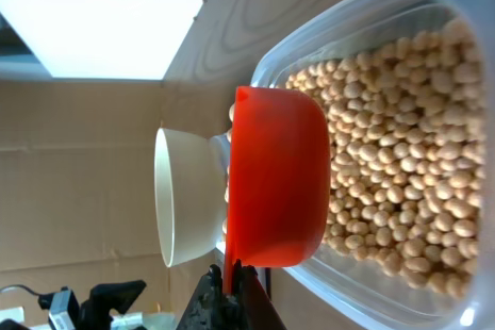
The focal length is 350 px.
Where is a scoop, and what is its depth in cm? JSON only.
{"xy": [279, 170], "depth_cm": 9.8}
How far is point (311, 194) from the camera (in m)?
0.099
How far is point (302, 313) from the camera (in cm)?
31.3
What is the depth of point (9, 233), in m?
1.093
